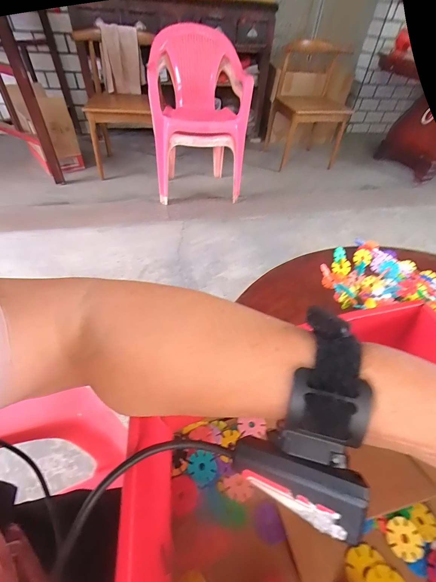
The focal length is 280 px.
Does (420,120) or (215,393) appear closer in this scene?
(215,393)

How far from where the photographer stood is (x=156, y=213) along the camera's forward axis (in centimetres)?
163.8

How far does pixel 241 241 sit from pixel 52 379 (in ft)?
4.410

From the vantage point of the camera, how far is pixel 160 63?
4.709ft

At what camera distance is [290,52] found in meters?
1.683

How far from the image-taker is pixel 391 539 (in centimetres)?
26.3

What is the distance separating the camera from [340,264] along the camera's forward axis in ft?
1.618

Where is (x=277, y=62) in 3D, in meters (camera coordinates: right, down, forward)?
(0.406, -1.552, 1.875)

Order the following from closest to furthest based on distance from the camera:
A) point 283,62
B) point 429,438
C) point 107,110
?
point 429,438 → point 107,110 → point 283,62

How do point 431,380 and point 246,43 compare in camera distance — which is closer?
point 431,380

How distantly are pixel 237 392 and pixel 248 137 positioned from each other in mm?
2423

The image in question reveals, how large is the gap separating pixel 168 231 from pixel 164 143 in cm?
45.0

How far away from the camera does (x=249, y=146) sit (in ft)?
7.700

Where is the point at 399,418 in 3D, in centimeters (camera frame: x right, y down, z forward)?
(8.0, 5.6, 12.2)

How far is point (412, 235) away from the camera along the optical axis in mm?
1530

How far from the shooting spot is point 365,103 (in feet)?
7.420

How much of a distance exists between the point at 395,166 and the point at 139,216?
1.827 m

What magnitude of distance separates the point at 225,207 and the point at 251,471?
1630 millimetres

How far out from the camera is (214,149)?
168.3 cm

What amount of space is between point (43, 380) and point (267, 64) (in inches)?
94.89

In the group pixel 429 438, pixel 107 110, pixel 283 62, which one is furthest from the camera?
pixel 283 62

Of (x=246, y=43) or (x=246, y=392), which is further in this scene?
(x=246, y=43)

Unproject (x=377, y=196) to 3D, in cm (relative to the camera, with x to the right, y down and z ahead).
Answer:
(107.2, -63.5, 185.8)
